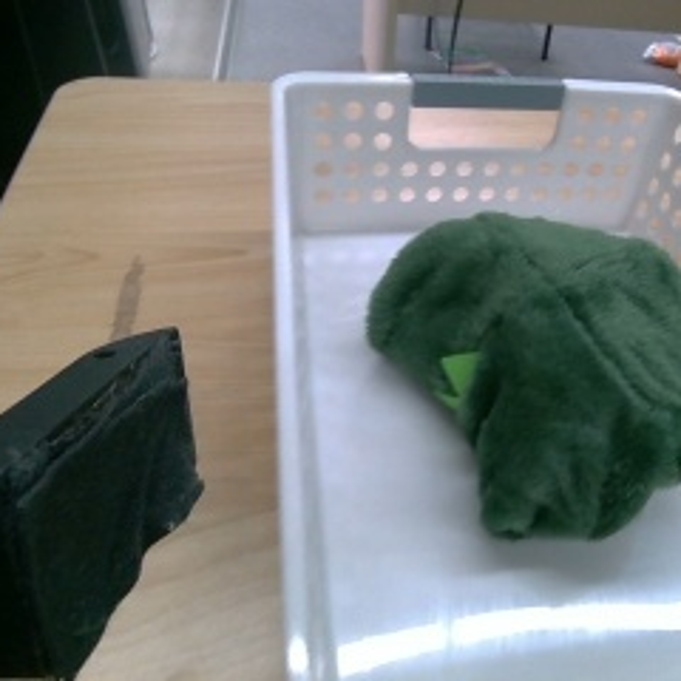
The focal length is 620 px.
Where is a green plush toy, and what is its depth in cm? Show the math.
Location: (543, 316)
Endpoints: (475, 216), (648, 493)
Apparent size = √((648 − 475)² + (493 − 216)²) = 327 px
Actual size ≈ 11.9 cm
Distance = focal length × actual size ÷ apparent size = 620 × 11.9 ÷ 327 = 22.6 cm
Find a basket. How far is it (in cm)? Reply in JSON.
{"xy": [441, 605], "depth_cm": 20.8}
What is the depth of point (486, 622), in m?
0.206
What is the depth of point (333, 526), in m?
0.222
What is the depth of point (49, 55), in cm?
108.7
